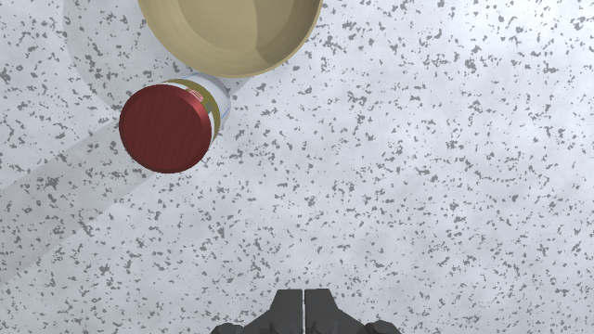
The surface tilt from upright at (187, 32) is 45 degrees.
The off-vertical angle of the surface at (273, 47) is 41 degrees.
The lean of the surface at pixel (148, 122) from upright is 90 degrees.
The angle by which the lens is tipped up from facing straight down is 17 degrees.
